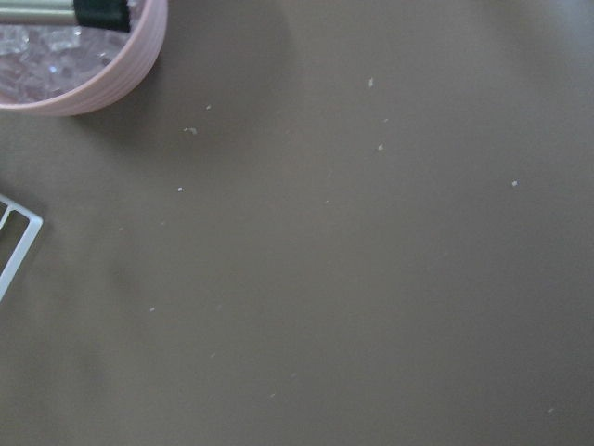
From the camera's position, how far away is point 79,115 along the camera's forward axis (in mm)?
398

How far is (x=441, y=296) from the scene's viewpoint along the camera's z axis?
35.9 centimetres

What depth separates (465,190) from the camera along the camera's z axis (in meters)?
0.37

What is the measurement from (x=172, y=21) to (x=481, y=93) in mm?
287

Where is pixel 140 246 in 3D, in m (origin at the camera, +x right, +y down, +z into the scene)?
(-0.139, 0.019, 0.382)

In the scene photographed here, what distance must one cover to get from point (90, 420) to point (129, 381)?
0.156 ft

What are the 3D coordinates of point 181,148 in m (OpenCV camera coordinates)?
(-0.104, -0.069, 0.388)

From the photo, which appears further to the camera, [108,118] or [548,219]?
[108,118]

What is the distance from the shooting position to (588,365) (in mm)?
346

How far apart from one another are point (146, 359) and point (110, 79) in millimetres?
229

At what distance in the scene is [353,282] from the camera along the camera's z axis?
366mm

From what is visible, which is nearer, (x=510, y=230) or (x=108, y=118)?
(x=510, y=230)

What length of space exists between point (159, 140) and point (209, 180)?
60 mm

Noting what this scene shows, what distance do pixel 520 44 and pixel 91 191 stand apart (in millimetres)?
402

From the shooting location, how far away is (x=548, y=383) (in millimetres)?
347

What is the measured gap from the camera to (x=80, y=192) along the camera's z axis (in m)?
0.39

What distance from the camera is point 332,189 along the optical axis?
37.5 centimetres

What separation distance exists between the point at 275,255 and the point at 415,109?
17.6 centimetres

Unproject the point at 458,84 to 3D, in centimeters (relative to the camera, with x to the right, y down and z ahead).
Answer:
(14.0, -12.3, 37.7)

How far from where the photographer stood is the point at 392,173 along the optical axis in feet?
1.22
